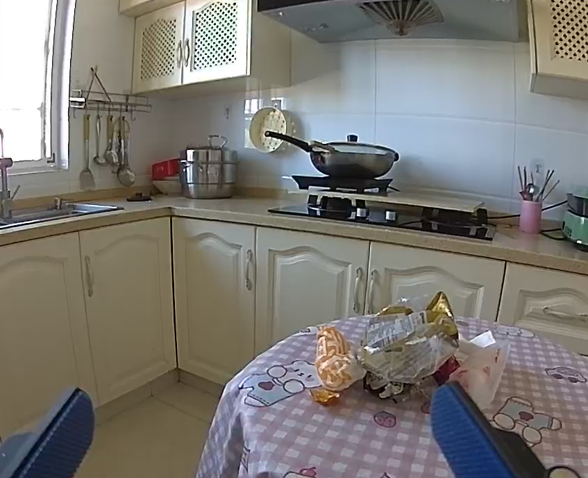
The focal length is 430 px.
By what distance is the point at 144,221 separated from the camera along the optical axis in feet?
5.04

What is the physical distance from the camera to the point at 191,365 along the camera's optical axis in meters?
1.74

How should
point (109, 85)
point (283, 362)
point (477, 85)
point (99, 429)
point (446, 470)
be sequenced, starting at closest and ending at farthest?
point (446, 470), point (283, 362), point (99, 429), point (477, 85), point (109, 85)

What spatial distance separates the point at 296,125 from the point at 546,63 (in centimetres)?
116.6

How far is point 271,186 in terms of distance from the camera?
2.07m

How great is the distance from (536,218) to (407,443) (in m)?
1.26

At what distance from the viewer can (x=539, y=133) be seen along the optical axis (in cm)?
144.5

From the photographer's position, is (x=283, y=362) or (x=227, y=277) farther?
(x=227, y=277)

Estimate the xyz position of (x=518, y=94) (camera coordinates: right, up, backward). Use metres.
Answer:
(0.895, 0.583, -1.462)

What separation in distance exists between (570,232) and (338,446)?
1.15m

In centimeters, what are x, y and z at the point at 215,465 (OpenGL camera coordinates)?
(-10.9, -32.3, -54.3)

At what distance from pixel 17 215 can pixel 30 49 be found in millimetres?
893

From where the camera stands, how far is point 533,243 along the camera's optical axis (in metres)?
1.16

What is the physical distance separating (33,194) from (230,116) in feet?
3.46

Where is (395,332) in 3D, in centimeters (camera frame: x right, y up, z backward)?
(12.2, -10.9, -49.2)

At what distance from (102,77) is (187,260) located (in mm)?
1074

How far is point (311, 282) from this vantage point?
138.7cm

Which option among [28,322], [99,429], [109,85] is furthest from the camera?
[109,85]

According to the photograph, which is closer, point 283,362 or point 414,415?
point 414,415

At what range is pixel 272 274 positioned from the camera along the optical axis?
1457 mm

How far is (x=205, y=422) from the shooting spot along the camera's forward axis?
151.9 centimetres

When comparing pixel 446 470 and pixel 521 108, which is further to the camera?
pixel 521 108

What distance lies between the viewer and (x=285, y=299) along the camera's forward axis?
1446mm
